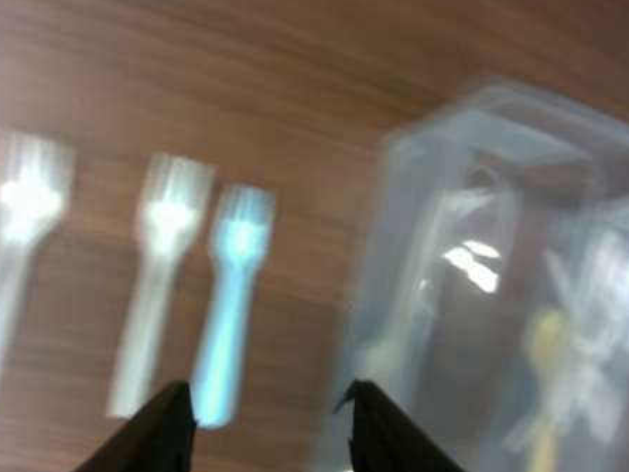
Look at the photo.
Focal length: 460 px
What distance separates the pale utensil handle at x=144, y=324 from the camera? Estimated at 11 in.
